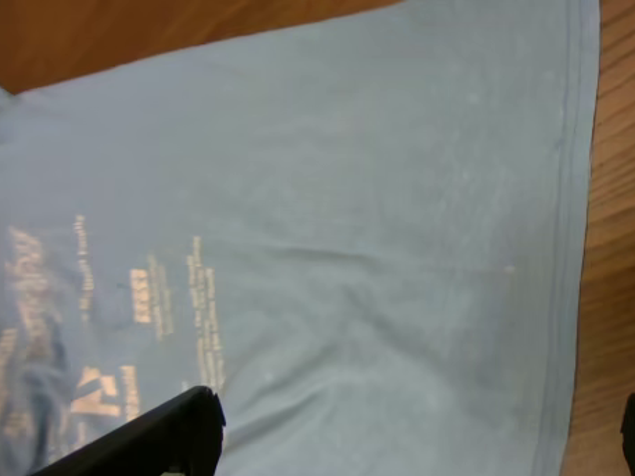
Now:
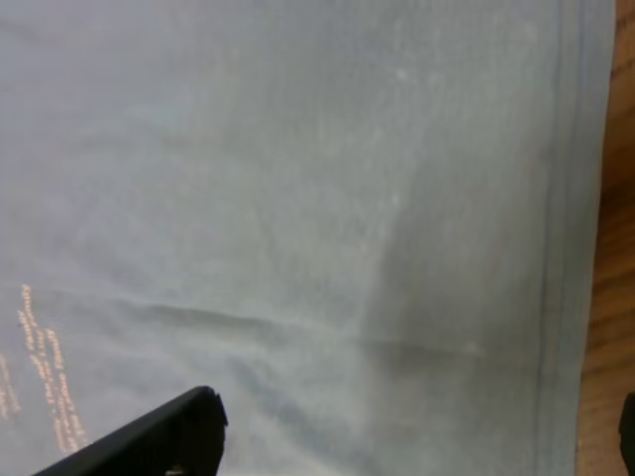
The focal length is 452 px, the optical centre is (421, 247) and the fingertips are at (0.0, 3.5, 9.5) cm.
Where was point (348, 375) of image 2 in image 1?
[424, 292]
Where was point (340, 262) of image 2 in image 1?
[425, 215]
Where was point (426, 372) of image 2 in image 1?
[477, 287]
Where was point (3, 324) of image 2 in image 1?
[173, 265]
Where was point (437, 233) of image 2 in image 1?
[491, 195]
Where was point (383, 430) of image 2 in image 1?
[445, 332]
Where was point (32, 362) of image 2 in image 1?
[190, 294]
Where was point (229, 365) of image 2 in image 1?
[340, 288]
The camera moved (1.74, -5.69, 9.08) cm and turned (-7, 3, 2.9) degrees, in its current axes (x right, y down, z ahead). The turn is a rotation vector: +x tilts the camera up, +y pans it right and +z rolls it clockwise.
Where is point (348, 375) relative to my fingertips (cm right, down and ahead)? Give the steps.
In image 1: (424, 292)
Lens distortion: small
Without the rotation = (424, 292) rotated by (7, -3, -2.9) degrees = (401, 237)
Disparity in y = 237 - 375 = -138 px
Pixels from centre = 237 - 247 = -10 px
Depth = (focal length * move down - pixels from centre * move ahead) / disparity = (452 * (-5.69) - (-10) * 9.08) / (-138) = (-2571.88 - (-90.8)) / (-138) = -2481.08 / (-138) = 18.0 cm
Right of the camera = (x - centre x) * depth / focal length = (348 - 421) * 18.0 / 452 = -2.9 cm
Down from the camera = (y - centre y) * depth / focal length = (375 - 247) * 18.0 / 452 = 5.1 cm
Offset = (right, down, depth) - fingertips = (-2.9, 5.1, 18.0) - (0.0, 3.5, 9.5) = (-2.9, 1.6, 8.5) cm
Is that point where the fingertips would close? no
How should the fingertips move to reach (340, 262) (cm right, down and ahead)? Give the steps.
In image 1: (425, 215)
Lens distortion: small
Without the rotation = (425, 215) rotated by (7, -3, -2.9) degrees = (398, 159)
Disparity in y = 159 - 262 = -103 px
Pixels from centre = 159 - 247 = -88 px
Depth = (focal length * move down - pixels from centre * move ahead) / disparity = (452 * (-5.69) - (-88) * 9.08) / (-103) = (-2571.88 - (-799.04)) / (-103) = -1772.84 / (-103) = 17.2 cm
Right of the camera = (x - centre x) * depth / focal length = (340 - 421) * 17.2 / 452 = -3.1 cm
Down from the camera = (y - centre y) * depth / focal length = (262 - 247) * 17.2 / 452 = 0.6 cm
Offset = (right, down, depth) - fingertips = (-3.1, 0.6, 17.2) - (0.0, 3.5, 9.5) = (-3.1, -2.9, 7.7) cm
Is that point where the fingertips would close? no
